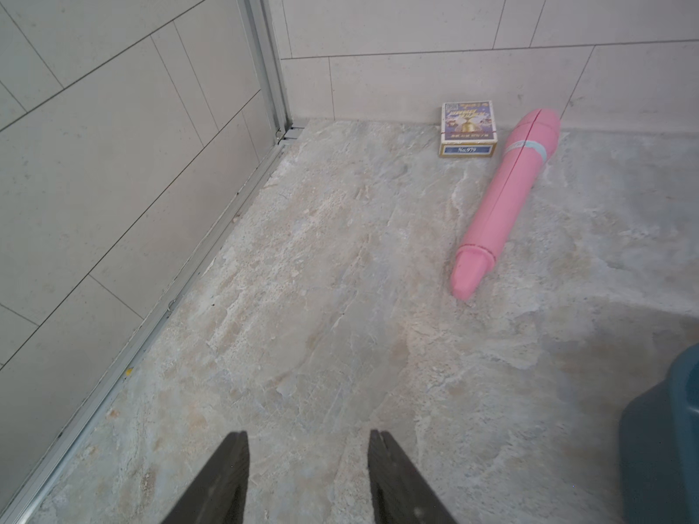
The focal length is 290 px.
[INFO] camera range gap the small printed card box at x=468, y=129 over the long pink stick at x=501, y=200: 0.086 m
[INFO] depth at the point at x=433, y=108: 0.417 m
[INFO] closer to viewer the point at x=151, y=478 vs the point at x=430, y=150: the point at x=151, y=478
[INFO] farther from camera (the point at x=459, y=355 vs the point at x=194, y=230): the point at x=194, y=230
